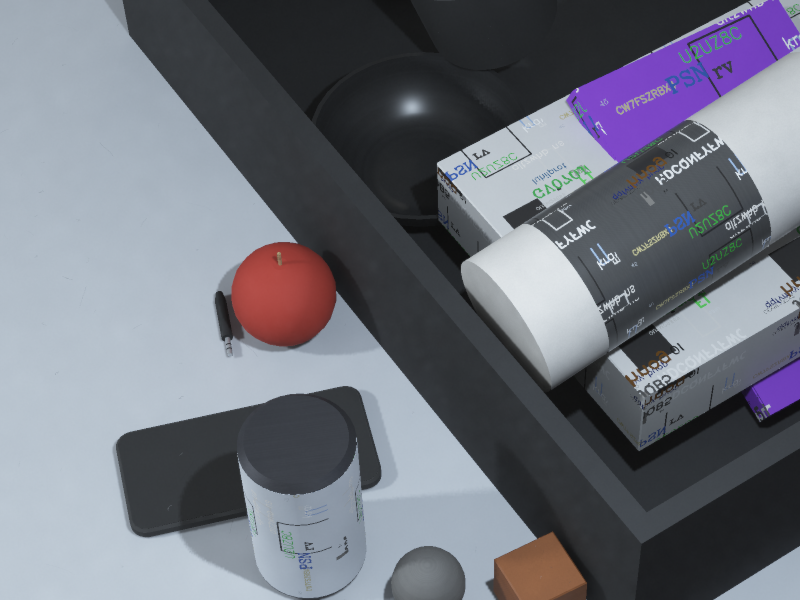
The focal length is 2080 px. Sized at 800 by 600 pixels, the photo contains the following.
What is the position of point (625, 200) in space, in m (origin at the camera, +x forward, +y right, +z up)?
(1.158, 0.126, 0.055)

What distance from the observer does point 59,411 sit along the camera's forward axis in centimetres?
130.2

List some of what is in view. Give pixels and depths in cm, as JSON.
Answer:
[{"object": "plug", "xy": [224, 321], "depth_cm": 133.1}, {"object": "bowl", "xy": [413, 125], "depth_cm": 142.7}]

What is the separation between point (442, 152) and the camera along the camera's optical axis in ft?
4.637

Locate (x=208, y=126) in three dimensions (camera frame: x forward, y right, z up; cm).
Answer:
(143.3, -13.2, 12.0)

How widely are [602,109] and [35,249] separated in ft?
1.277

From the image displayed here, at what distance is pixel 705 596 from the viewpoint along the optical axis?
119.4 centimetres

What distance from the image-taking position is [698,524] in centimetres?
111.7

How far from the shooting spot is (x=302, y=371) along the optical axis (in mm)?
1314

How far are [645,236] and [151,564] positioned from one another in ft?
1.154

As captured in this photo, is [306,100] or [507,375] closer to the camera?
[507,375]

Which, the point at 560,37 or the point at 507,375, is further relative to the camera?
the point at 560,37

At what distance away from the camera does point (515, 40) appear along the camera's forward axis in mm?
1377

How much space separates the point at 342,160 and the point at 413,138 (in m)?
0.169

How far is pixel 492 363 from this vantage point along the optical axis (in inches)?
45.88

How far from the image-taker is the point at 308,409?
45.20 inches

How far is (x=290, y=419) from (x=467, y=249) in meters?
0.215

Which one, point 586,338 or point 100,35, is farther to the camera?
point 100,35
